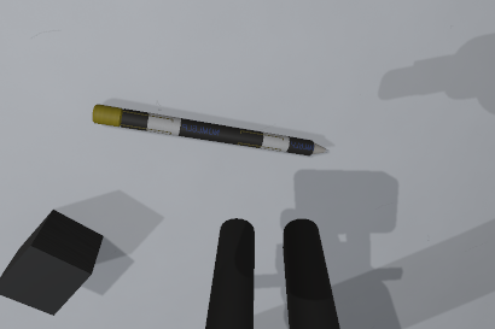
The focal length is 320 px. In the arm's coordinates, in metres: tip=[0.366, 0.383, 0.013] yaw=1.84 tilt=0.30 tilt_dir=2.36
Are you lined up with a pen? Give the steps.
Pen: at (202, 130)
Where the gripper would land: (226, 142)
Gap right in the image ≈ -0.013 m
Gap up in the image ≈ 0.009 m
Image right, in the arm's axes = (cos(yaw), sin(yaw)) = (cos(1.84), sin(1.84)) = (-0.266, 0.964)
Image up, in the arm's axes = (-sin(yaw), cos(yaw)) = (-0.964, -0.266)
Move = gap right × image right + gap up × image up = -0.013 × (-0.266, 0.964) + 0.009 × (-0.964, -0.266) = (-0.005, -0.015) m
Target = tip + move = (0.366, 0.383) + (-0.005, -0.015) = (0.361, 0.368) m
Length of the move = √((-0.005)² + (-0.015)²) = 0.016 m
Lined up (within 0.02 m)? 0.016 < 0.02, so yes
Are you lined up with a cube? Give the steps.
Cube: at (51, 264)
Where the gripper would land: (226, 142)
Gap right in the image ≈ -0.091 m
Gap up in the image ≈ -0.045 m
Image right, in the arm's axes = (cos(yaw), sin(yaw)) = (cos(1.84), sin(1.84)) = (-0.266, 0.964)
Image up, in the arm's axes = (-sin(yaw), cos(yaw)) = (-0.964, -0.266)
Move = gap right × image right + gap up × image up = -0.091 × (-0.266, 0.964) + (-0.045) × (-0.964, -0.266) = (0.068, -0.076) m
Target = tip + move = (0.366, 0.383) + (0.068, -0.076) = (0.434, 0.307) m
Length of the move = √(0.068² + (-0.076)²) = 0.102 m
Lined up (within 0.02 m)? 0.102 ≥ 0.02, so no
